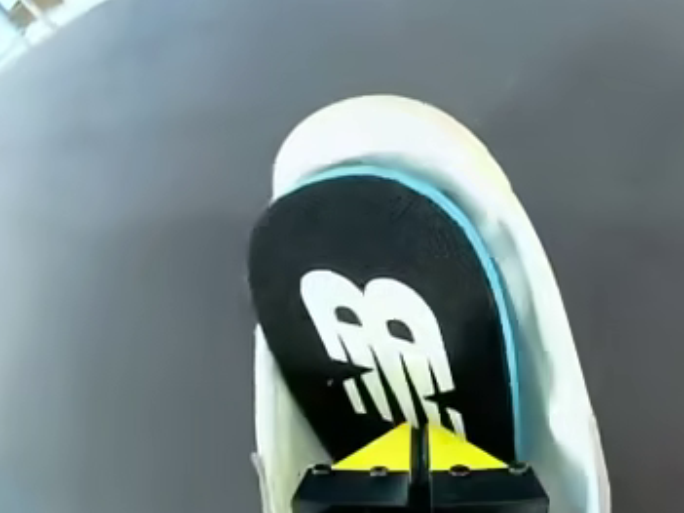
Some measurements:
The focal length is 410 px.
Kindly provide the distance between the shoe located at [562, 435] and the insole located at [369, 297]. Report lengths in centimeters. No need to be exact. I get 6cm.
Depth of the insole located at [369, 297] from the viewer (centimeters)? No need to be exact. Close to 9cm.
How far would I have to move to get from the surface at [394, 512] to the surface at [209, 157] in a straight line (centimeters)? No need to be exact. approx 23cm
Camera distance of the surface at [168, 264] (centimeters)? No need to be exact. The camera is 23cm from the surface at [168, 264].
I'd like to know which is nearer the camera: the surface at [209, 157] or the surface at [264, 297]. The surface at [264, 297] sits closer.
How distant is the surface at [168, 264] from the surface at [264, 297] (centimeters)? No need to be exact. That's roughly 16cm.
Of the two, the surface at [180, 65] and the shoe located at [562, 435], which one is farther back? The surface at [180, 65], by depth.
